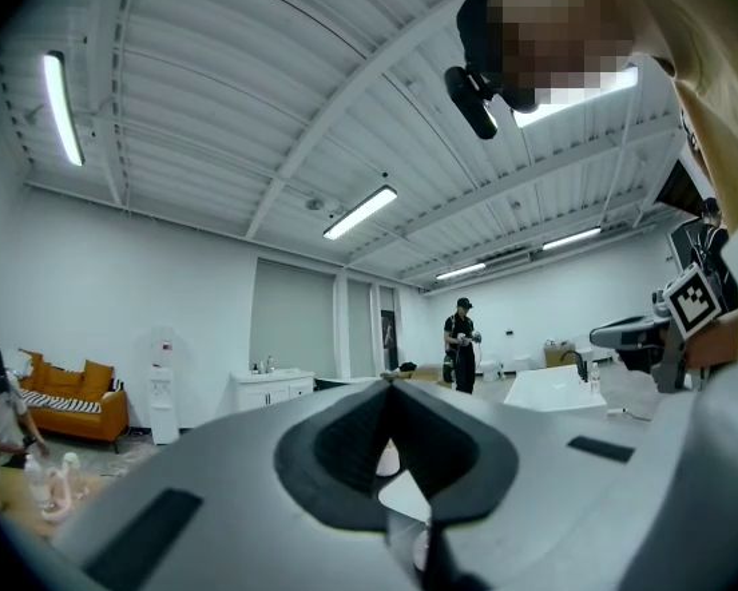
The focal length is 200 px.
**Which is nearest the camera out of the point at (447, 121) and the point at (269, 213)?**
the point at (447, 121)

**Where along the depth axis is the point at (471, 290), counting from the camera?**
4.51 meters

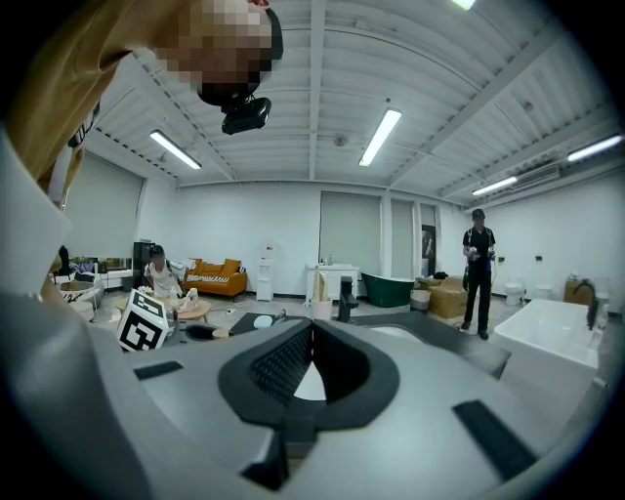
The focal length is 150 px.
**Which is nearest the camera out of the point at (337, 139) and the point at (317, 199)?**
the point at (337, 139)

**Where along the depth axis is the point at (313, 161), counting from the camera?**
2.39 meters

